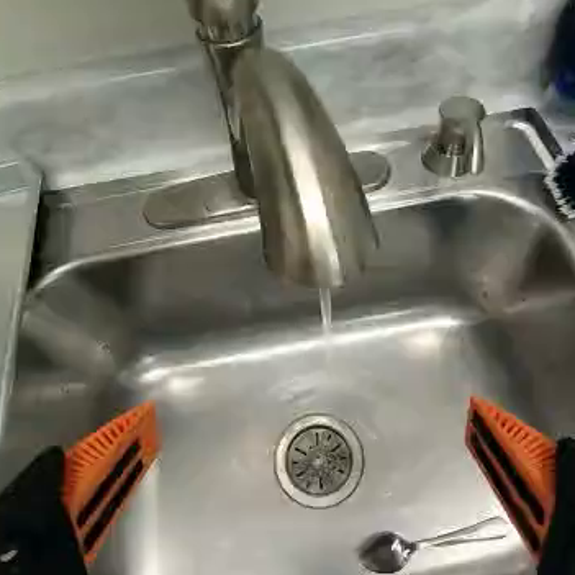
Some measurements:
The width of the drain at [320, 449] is 11.1 cm.
